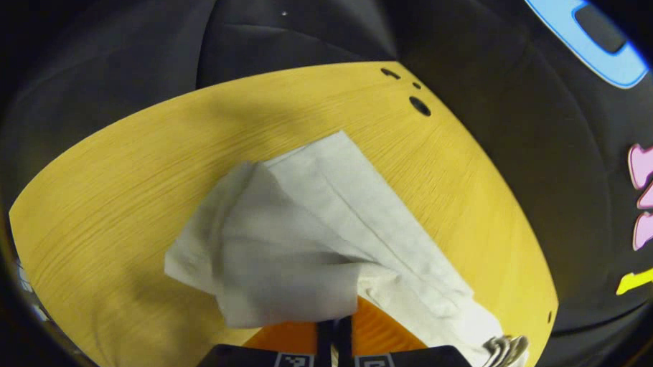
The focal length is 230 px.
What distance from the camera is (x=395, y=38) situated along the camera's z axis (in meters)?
0.33

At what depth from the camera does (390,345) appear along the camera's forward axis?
0.07 m

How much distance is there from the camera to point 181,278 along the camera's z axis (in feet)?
0.38

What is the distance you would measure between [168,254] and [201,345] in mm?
74

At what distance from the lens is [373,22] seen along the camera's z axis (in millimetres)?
308

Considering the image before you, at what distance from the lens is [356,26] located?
0.32 meters

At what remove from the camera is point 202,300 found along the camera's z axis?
0.378 ft

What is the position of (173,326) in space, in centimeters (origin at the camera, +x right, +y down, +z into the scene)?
(-10.3, 10.4, 9.6)

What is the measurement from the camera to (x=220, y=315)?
0.12m

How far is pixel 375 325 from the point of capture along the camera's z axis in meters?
0.09

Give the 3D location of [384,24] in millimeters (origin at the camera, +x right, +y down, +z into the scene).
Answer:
(99, -326, 308)

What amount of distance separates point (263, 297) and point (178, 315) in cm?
6.7

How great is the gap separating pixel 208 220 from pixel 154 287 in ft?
0.23

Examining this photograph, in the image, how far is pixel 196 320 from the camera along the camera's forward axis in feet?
0.35

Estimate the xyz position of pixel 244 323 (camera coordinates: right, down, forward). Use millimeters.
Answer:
(-49, 90, 102)
